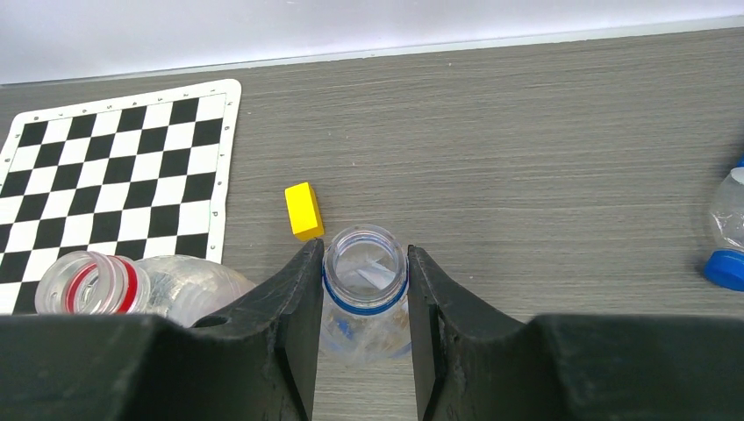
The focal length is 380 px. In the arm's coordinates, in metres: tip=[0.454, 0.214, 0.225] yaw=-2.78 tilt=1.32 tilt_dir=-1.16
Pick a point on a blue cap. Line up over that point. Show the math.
Blue cap: at (724, 267)
Going straight down, the gripper lands at: (366, 254)
Error right in the image ≈ 0.238 m
Error up in the image ≈ 0.036 m (as if seen from straight overhead; perspective puts the point's pixel below the landing spot)
Image right, in the arm's axes = (cos(yaw), sin(yaw)) = (cos(-2.78), sin(-2.78)) = (-0.935, -0.354)
Image up, in the arm's axes = (-sin(yaw), cos(yaw)) = (0.354, -0.935)
Move = error right × image right + error up × image up = 0.238 × (-0.935, -0.354) + 0.036 × (0.354, -0.935) = (-0.210, -0.118) m
New position = tip + move = (0.454, 0.214) + (-0.210, -0.118) = (0.244, 0.096) m
Length of the move = √((-0.210)² + (-0.118)²) = 0.241 m
Lined up already (within 0.02 m)? 0.241 ≥ 0.02, so no
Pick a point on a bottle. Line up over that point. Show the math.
Bottle: at (176, 287)
Going straight down, the gripper lands at: (366, 254)
Error right in the image ≈ -0.090 m
Error up in the image ≈ -0.007 m
Image right, in the arm's axes = (cos(yaw), sin(yaw)) = (cos(-2.78), sin(-2.78)) = (-0.935, -0.354)
Image up, in the arm's axes = (-sin(yaw), cos(yaw)) = (0.354, -0.935)
Move = error right × image right + error up × image up = -0.090 × (-0.935, -0.354) + (-0.007) × (0.354, -0.935) = (0.082, 0.038) m
New position = tip + move = (0.454, 0.214) + (0.082, 0.038) = (0.536, 0.252) m
Length of the move = √(0.082² + 0.038²) = 0.090 m
Lined up already (within 0.02 m)? 0.090 ≥ 0.02, so no
